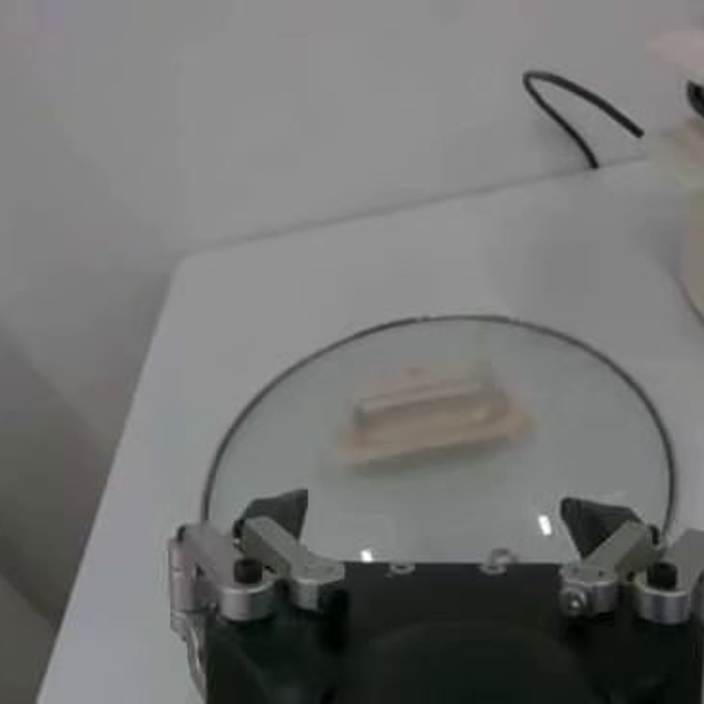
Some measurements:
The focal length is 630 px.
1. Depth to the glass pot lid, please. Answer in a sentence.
It's about 35.7cm away.
